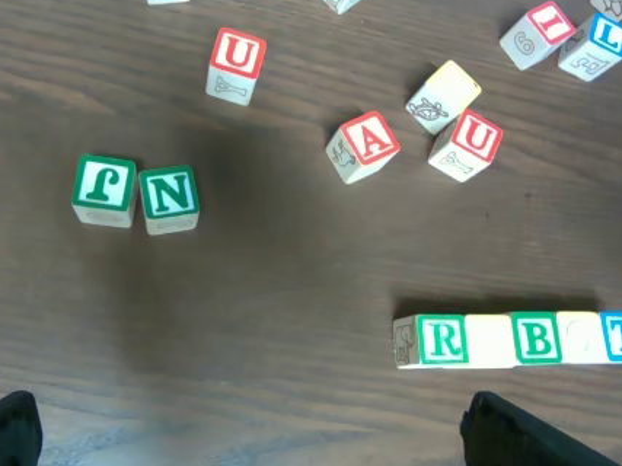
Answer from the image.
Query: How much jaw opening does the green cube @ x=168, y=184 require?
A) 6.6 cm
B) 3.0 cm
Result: B
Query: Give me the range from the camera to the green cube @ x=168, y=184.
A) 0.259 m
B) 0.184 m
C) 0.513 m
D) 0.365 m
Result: A
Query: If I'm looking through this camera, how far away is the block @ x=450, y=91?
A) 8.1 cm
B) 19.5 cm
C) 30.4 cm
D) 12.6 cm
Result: C
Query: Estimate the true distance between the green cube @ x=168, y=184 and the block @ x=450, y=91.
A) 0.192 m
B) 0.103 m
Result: A
